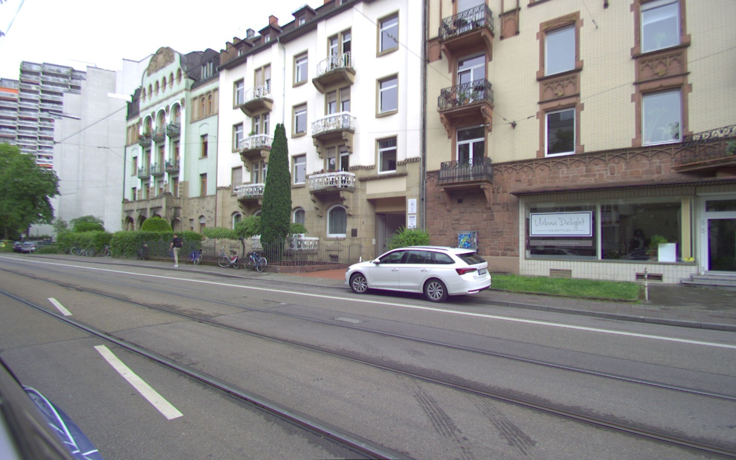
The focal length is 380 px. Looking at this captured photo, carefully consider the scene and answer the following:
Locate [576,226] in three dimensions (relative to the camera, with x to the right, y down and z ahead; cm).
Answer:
(881, -10, 1572)

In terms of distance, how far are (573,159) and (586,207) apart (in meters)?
3.16

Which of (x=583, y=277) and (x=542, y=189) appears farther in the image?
(x=542, y=189)

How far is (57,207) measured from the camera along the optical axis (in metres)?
63.0

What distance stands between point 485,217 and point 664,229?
8682 mm

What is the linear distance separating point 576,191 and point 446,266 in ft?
29.4

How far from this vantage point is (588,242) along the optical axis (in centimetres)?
1541

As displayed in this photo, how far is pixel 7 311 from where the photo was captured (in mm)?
7651

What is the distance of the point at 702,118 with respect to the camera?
13497 mm

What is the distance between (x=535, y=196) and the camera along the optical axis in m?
16.8

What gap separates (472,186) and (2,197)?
6036 cm

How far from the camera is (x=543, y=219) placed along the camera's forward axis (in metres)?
16.5

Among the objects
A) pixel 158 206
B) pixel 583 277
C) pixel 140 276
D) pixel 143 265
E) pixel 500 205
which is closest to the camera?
pixel 583 277

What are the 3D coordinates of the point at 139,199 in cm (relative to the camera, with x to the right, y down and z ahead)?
(-2382, -302, 4095)

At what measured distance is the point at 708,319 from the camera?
8.34 metres

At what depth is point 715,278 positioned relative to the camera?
12.7 metres

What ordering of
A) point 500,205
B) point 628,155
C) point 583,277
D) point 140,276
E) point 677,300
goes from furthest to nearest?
point 500,205 > point 140,276 > point 628,155 > point 583,277 > point 677,300

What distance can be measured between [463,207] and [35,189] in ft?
178

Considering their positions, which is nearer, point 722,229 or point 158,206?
point 722,229

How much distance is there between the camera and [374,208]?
903 inches

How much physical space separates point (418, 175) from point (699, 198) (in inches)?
448

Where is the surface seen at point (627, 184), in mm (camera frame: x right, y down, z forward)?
(9705, -1576, 14011)
